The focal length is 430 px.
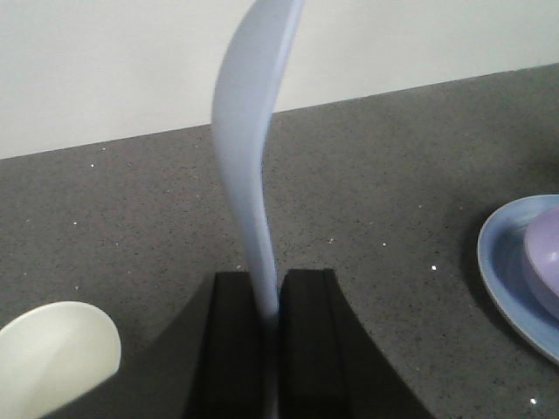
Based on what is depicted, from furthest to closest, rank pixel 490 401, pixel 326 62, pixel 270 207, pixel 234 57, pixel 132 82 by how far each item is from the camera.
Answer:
pixel 326 62 > pixel 132 82 > pixel 270 207 > pixel 490 401 > pixel 234 57

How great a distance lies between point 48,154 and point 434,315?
0.544 meters

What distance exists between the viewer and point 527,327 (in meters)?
0.380

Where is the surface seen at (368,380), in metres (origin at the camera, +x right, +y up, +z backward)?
(0.017, -0.031, -0.072)

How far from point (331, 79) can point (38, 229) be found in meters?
0.458

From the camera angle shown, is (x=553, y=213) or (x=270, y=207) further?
(x=270, y=207)

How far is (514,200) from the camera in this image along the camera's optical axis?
52.4 cm

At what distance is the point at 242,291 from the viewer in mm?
101

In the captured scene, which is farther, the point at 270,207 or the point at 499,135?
the point at 499,135

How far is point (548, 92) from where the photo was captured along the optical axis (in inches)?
27.47

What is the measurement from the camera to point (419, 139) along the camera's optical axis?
621 millimetres

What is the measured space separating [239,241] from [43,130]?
0.333 meters

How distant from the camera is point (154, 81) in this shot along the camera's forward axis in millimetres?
599

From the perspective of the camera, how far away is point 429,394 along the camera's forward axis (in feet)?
1.180

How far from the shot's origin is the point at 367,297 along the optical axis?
43.1 cm

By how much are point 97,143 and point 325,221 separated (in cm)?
35.9

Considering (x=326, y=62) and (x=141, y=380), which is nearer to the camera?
(x=141, y=380)

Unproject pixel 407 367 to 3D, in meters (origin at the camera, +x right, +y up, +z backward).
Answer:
(0.121, -0.153, -0.377)

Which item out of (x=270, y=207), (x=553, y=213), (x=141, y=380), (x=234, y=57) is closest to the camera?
(x=141, y=380)

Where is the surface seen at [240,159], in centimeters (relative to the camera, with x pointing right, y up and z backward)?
(-0.6, 0.7, -8.7)

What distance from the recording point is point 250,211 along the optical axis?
9.1 cm

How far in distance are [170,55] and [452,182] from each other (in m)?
0.405

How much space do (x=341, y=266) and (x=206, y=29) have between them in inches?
13.86
